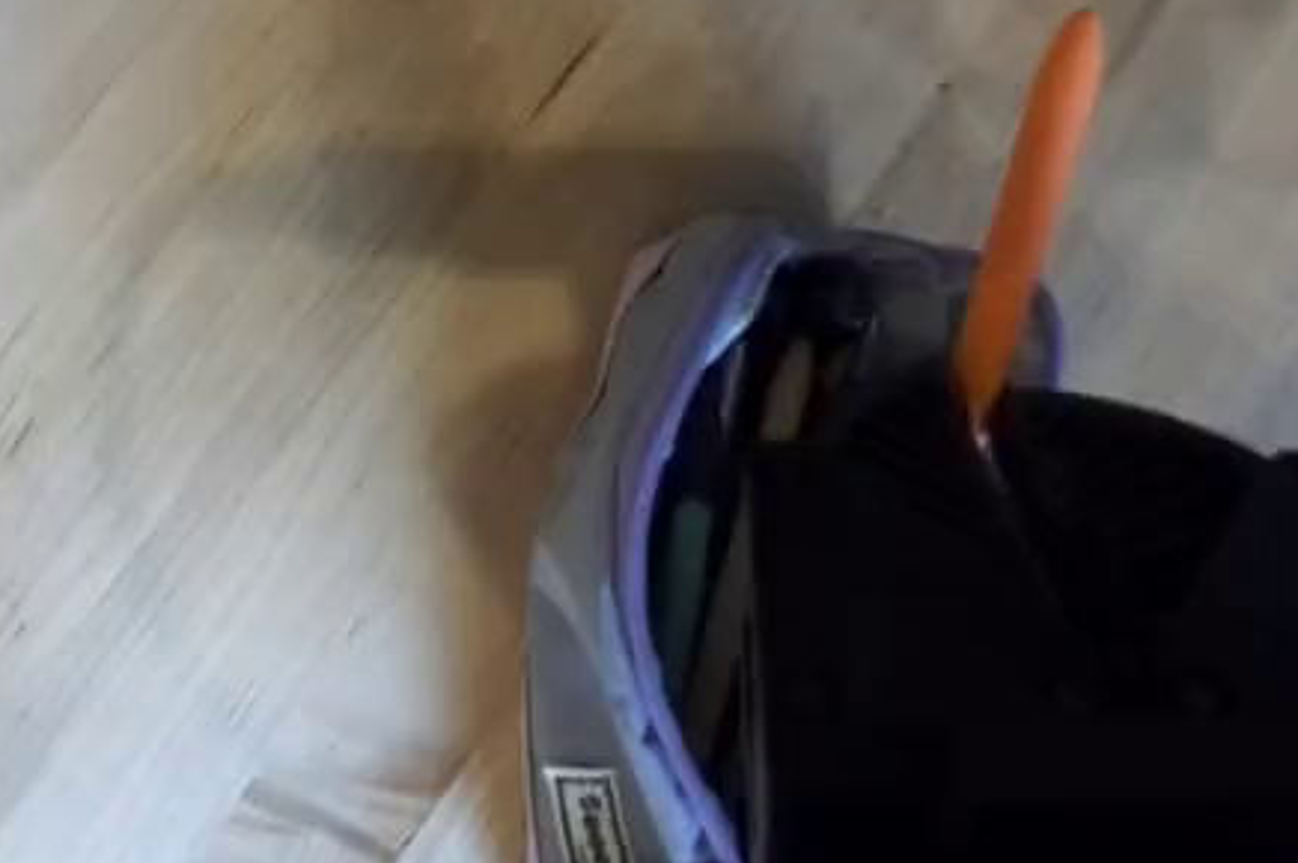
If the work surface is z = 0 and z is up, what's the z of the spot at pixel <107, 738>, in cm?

0.0 centimeters

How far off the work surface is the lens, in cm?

31.2 centimeters

